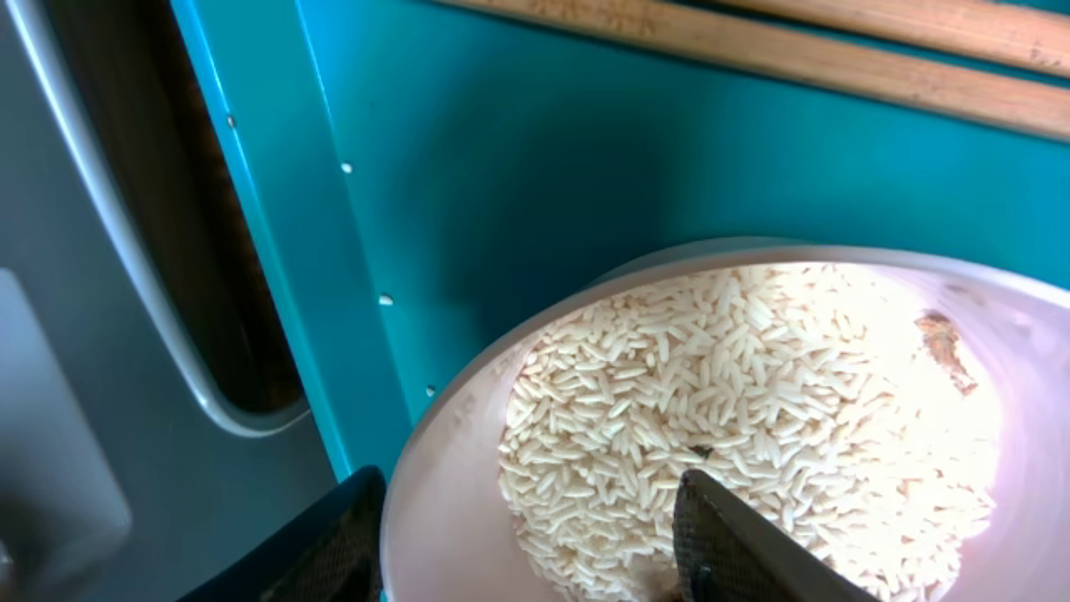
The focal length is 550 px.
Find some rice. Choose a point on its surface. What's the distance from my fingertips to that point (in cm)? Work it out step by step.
Where the fingertips would meet: at (529, 498), depth ≈ 9.5 cm
Rice: at (756, 375), depth ≈ 10.2 cm
Forward = object depth − fingertip depth = 10.2 − 9.5 = 0.7 cm
Right of the fingertips ≈ 4.3 cm
Down from the fingertips ≈ -2.0 cm
Straight-line distance = √(forward² + right² + down²) = √(0.7² + 4.3² + (-2.0)²) = 4.8 cm
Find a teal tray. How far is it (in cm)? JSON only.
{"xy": [552, 153], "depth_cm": 10.5}
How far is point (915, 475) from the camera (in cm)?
10.1
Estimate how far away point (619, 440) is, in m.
0.110
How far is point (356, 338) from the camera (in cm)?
12.4
